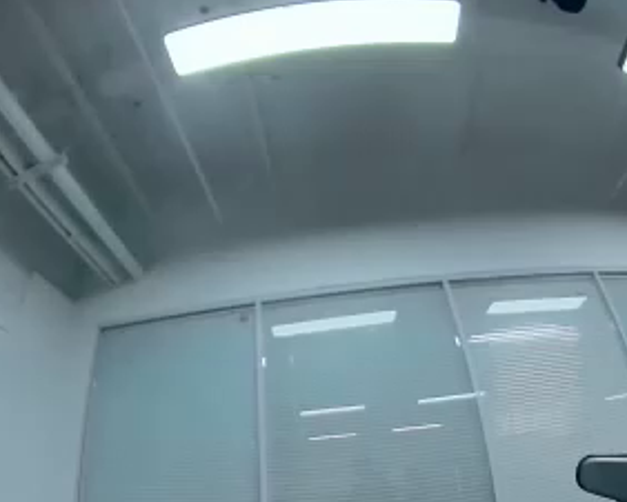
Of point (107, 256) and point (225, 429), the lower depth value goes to point (225, 429).
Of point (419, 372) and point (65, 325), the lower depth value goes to point (419, 372).
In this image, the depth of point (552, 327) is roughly 1.80m.
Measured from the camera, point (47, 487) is 1.26m away.
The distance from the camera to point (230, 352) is 1.82m.
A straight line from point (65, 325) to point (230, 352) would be 1.32m long.
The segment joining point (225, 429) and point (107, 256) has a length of 1.48m.
